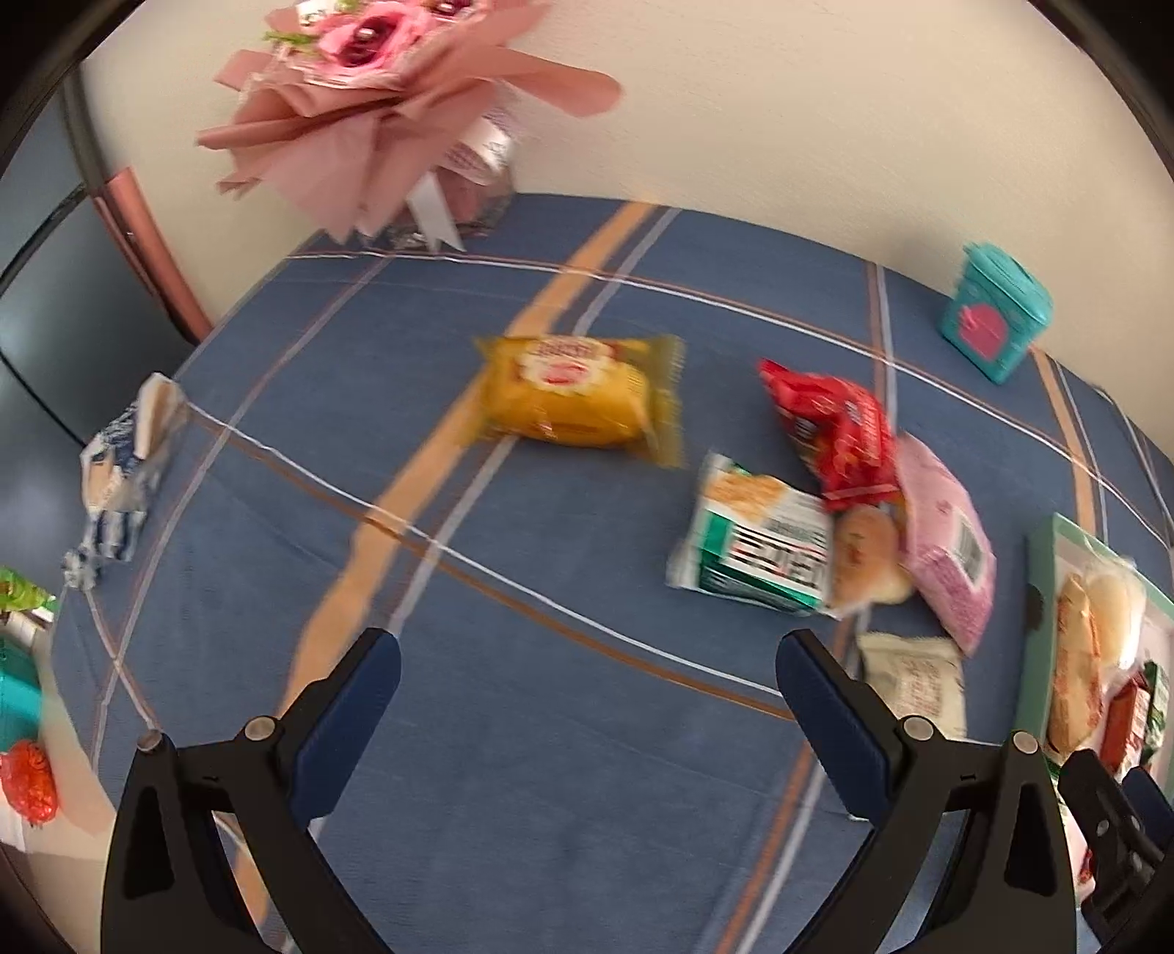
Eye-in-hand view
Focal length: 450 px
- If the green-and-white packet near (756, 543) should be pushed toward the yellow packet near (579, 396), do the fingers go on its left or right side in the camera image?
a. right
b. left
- a. right
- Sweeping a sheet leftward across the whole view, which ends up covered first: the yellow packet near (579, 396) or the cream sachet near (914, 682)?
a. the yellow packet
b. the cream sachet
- b. the cream sachet
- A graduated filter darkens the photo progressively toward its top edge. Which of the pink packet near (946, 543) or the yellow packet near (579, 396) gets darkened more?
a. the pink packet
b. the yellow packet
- b. the yellow packet
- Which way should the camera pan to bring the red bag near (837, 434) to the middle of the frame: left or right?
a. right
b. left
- a. right
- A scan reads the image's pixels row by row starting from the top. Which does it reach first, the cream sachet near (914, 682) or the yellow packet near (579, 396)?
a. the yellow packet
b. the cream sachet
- a. the yellow packet
